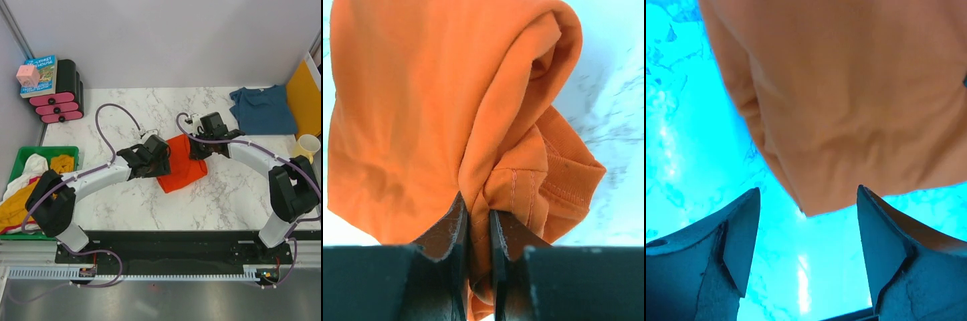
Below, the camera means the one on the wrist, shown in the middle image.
Is the spot at (352, 219) nearer to the point the photo was taken from than the orange-red t-shirt near (438, 114)? Yes or no? no
How far from the camera would you say the spot at (614, 123) is in m? The photo places the spot at (614, 123) at a depth of 0.192 metres.
What's the depth to the spot at (531, 124) in m? The photo places the spot at (531, 124) at a depth of 0.119 metres.
How far away from the viewer does the spot at (602, 49) sit in m? Looking through the camera, the spot at (602, 49) is about 0.184 metres away.
